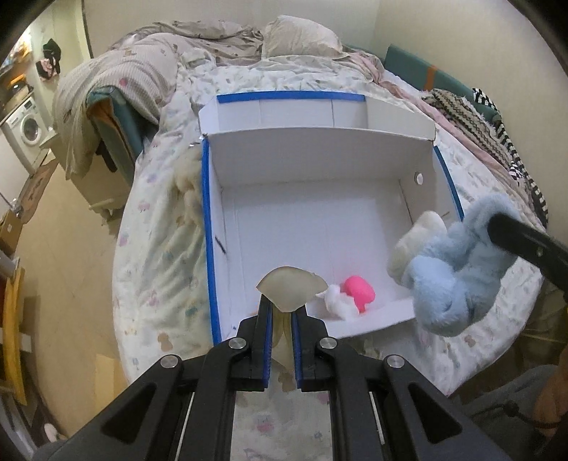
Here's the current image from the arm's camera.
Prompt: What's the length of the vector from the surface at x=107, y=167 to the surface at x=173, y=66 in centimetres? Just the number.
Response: 46.2

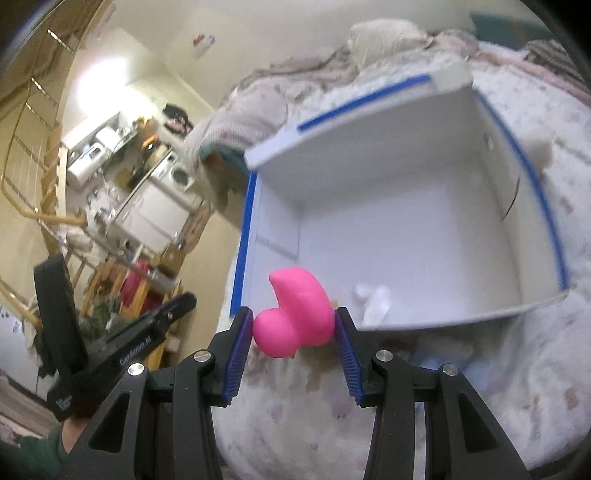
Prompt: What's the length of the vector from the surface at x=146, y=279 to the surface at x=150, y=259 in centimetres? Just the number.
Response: 88.0

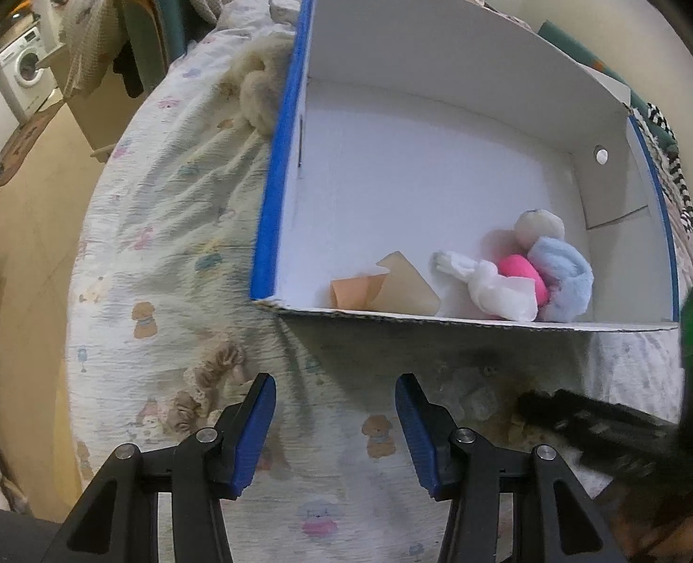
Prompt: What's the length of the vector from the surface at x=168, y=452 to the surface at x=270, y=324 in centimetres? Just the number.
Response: 11.5

